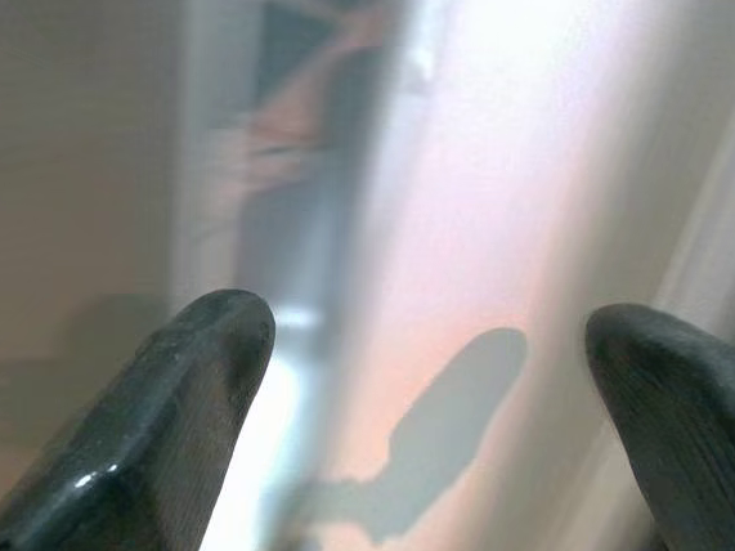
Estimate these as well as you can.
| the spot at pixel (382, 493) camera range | 15.0 cm. |
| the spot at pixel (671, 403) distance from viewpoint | 7.3 cm. |
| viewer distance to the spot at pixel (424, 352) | 13.2 cm. |
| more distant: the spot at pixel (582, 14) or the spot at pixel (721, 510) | The spot at pixel (582, 14). |
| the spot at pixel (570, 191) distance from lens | 11.9 cm. |
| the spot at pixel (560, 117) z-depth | 11.3 cm. |
